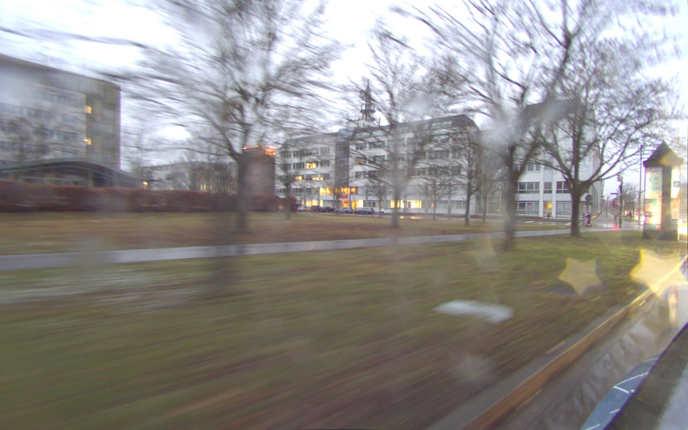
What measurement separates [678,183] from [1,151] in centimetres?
10032

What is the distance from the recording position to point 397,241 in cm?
1410

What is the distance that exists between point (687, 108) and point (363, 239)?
15.8m

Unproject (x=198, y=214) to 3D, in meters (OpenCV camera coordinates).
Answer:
(-12.32, 0.27, 31.06)

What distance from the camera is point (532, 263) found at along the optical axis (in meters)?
8.62

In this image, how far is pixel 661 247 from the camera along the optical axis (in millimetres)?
14174

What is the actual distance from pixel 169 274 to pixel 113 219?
20300 millimetres

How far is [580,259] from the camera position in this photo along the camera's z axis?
9516 mm

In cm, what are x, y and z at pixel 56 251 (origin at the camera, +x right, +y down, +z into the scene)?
(-747, 103, 937)

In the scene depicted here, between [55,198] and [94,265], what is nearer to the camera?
[94,265]

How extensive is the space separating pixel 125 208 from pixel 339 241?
2166cm

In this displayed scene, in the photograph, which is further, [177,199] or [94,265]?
[177,199]

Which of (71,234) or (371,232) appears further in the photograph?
(371,232)

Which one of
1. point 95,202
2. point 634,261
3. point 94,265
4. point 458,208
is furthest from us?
point 458,208

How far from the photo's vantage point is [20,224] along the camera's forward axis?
17.7 meters

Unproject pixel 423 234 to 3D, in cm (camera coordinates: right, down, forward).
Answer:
(415, 114, 1756)

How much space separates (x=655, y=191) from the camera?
64.8 feet

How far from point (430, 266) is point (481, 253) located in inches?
113

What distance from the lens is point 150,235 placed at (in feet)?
46.8

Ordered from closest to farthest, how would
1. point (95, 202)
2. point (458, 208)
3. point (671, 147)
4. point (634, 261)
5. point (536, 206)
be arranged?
point (634, 261) → point (671, 147) → point (95, 202) → point (536, 206) → point (458, 208)

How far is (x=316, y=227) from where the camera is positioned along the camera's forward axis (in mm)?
21242

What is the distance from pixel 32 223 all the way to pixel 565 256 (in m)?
23.4

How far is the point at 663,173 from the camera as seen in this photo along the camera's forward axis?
1942cm
